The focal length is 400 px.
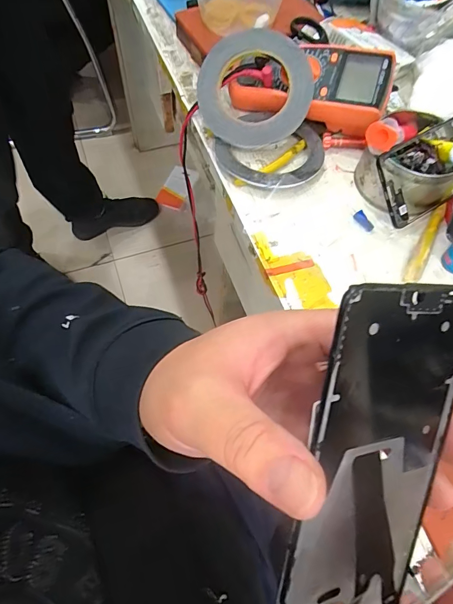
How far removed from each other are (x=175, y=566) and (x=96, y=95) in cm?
172.1

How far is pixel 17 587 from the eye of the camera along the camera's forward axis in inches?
8.19

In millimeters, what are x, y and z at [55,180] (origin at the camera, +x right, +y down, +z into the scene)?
(-489, -348, 1120)

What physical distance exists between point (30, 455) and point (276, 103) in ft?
1.405

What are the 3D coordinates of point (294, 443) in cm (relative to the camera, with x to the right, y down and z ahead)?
(2.3, 4.8, 13.8)

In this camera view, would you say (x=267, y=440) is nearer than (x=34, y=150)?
Yes

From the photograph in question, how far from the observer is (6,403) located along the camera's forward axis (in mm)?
224

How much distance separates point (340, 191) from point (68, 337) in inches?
12.97

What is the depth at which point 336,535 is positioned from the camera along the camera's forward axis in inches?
6.18

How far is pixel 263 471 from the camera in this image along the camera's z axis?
0.135 meters

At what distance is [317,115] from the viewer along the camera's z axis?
1.475 ft

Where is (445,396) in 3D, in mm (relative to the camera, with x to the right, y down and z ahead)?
(91, 39, 168)

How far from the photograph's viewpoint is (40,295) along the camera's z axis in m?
0.277

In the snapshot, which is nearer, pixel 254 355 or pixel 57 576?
pixel 254 355

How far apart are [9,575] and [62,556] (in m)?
0.035

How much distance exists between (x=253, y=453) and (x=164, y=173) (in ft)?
5.326

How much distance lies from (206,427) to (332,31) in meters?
0.556

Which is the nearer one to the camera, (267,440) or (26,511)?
(267,440)

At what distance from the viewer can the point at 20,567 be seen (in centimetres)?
21.3

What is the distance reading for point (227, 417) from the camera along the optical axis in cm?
15.0

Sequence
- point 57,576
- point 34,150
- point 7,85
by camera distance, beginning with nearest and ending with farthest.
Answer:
point 57,576, point 7,85, point 34,150

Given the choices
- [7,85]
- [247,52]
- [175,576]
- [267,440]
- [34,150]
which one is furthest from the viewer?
[34,150]

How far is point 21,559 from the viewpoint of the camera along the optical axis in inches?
8.51
